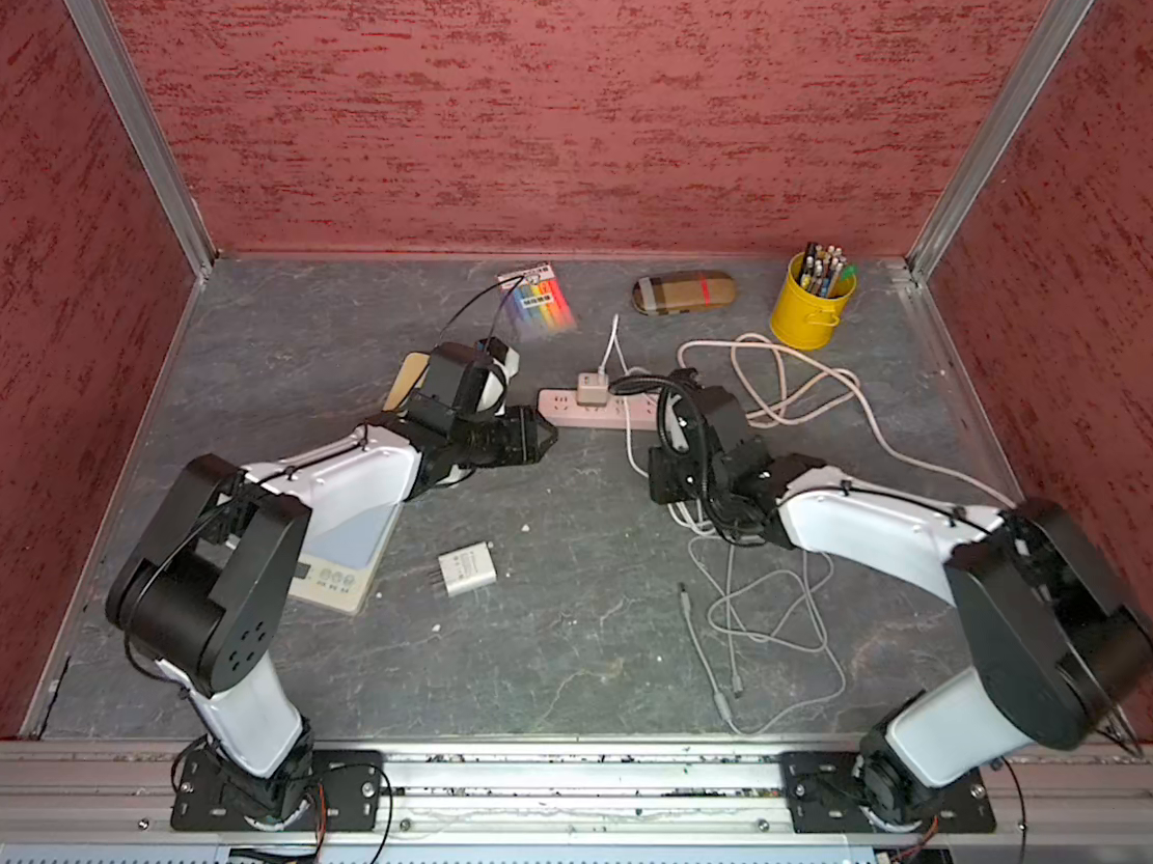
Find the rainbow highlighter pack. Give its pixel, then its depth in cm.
(540, 309), 115.5 cm
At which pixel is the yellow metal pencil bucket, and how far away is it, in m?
(802, 318), 1.070 m
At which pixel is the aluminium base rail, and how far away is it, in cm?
(62, 851), 99.6 cm
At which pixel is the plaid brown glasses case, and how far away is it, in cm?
(652, 295), 114.8 cm
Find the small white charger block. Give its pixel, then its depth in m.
(468, 567), 0.882 m
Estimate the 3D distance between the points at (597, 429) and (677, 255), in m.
0.382
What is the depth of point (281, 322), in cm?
114.9
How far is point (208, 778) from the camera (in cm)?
75.6
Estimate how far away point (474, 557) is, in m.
0.889
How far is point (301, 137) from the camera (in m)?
1.088
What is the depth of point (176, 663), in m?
0.467
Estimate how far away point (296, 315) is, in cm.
115.6
